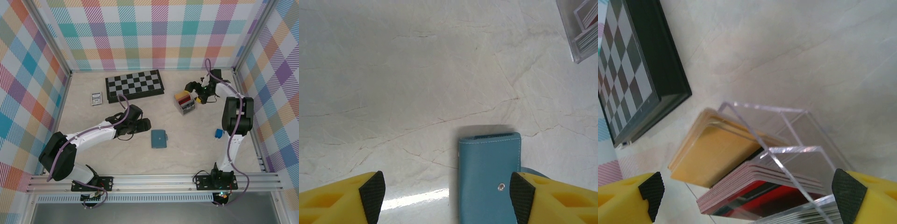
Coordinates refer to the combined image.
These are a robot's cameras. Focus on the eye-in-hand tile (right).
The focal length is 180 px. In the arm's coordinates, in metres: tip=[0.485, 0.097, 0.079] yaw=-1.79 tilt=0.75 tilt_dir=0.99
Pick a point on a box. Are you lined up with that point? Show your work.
Box: at (803, 133)
Spot straight below the gripper: (754, 177)
Error right in the image ≈ -0.002 m
Error up in the image ≈ 0.008 m
Image right, in the arm's axes = (cos(yaw), sin(yaw)) = (cos(-1.79), sin(-1.79)) = (-0.217, -0.976)
Image up, in the arm's axes = (-sin(yaw), cos(yaw)) = (0.976, -0.217)
Move = error right · image right + error up · image up = -0.002 · (-0.217, -0.976) + 0.008 · (0.976, -0.217) = (0.008, 0.000) m
Goal = tip + move = (0.485, 0.097) + (0.008, 0.000) = (0.493, 0.097) m
Length of the move = √(0.008² + 0.000²) = 0.008 m
Lined up (within 0.02 m)? 0.008 < 0.02, so yes
